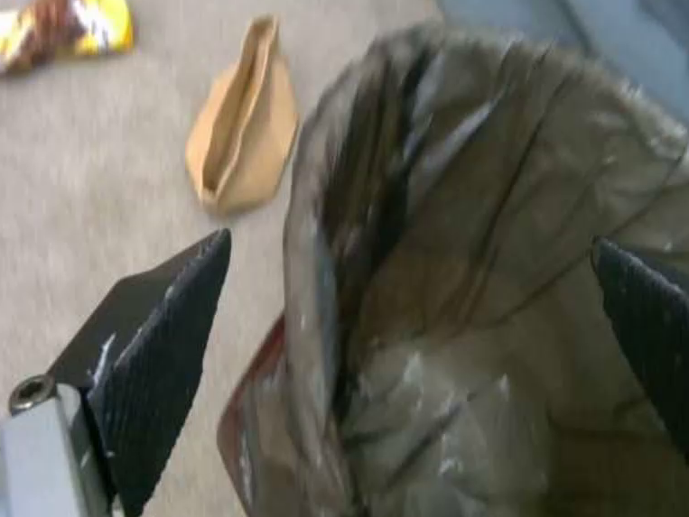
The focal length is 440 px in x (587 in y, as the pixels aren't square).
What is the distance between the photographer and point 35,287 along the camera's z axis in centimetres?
36.8

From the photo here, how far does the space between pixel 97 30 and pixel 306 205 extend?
17.38 inches

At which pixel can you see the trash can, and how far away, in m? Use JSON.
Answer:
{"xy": [486, 207], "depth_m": 0.283}

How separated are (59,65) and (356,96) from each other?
435 mm

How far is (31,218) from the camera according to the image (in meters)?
0.391

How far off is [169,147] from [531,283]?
0.360 m

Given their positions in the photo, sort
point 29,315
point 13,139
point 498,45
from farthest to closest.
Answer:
point 13,139
point 29,315
point 498,45

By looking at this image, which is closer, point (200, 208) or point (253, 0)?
point (200, 208)

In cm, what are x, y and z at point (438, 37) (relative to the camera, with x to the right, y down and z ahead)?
(4.5, -8.0, 20.8)

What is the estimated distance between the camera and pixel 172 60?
0.508 metres

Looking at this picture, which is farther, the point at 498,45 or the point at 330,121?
the point at 498,45

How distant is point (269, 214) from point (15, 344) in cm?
22.2

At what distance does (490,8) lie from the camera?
56.6cm

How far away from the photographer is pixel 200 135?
1.519 ft

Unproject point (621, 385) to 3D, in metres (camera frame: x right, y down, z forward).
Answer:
(0.169, 0.058, 0.263)

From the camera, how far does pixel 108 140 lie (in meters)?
0.443

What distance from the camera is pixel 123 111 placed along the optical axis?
0.462 m

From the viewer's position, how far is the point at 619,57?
37.3 cm
